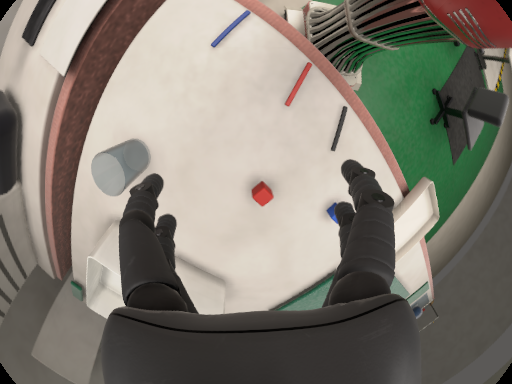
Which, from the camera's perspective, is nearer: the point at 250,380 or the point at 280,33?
the point at 250,380

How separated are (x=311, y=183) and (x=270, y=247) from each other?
0.248 m

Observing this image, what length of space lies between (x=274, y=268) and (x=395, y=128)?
1492 millimetres

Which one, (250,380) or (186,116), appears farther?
(186,116)

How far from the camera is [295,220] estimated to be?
536 mm

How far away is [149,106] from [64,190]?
29.29 inches

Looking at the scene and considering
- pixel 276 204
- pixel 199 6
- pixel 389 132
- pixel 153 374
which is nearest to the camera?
pixel 153 374

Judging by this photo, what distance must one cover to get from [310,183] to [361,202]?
418mm

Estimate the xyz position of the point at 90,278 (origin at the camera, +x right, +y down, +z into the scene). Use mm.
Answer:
(-616, 322, 440)

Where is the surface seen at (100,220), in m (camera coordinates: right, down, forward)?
(-0.557, 0.102, 0.495)

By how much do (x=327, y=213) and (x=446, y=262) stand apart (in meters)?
5.644

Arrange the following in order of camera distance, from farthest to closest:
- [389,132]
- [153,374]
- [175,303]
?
[389,132] > [175,303] > [153,374]

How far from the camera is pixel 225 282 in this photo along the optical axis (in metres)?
0.652

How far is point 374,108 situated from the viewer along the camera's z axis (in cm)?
112.1

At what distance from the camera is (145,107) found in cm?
35.6

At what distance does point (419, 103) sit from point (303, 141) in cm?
166.4

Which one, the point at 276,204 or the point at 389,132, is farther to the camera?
the point at 389,132

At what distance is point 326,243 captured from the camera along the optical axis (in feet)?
1.956

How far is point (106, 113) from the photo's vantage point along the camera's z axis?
0.344 meters

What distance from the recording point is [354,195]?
0.091 meters

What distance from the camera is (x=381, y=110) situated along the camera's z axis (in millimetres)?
1127

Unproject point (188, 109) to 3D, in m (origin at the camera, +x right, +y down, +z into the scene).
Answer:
(-0.153, -0.187, 0.372)

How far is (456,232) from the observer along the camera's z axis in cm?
217.4
